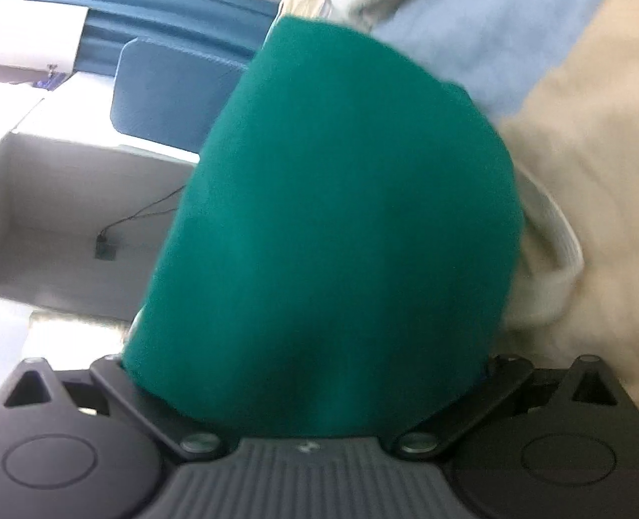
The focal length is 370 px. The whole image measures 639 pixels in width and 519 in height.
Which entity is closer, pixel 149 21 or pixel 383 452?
pixel 383 452

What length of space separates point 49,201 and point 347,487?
1.564 m

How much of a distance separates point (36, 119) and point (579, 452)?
1.612 meters

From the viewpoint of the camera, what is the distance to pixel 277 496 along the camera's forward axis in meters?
0.046

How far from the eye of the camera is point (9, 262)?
1059mm

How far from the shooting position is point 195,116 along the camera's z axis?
1.157 meters

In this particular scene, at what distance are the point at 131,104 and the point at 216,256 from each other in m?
1.307

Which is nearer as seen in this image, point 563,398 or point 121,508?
point 121,508

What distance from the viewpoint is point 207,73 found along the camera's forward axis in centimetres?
106.5

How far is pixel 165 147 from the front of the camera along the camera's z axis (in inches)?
48.11

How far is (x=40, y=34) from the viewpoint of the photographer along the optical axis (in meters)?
1.299

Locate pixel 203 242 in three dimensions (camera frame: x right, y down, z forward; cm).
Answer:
(-2.4, -0.3, 7.4)

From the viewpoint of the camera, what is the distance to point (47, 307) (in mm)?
1038

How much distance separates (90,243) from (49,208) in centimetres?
23.6

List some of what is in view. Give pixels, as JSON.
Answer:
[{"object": "white ribbed band", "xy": [568, 248]}]

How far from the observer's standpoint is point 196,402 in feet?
0.232

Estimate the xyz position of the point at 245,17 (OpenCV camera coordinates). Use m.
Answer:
(-0.372, -1.241, 1.600)

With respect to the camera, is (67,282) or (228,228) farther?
(67,282)
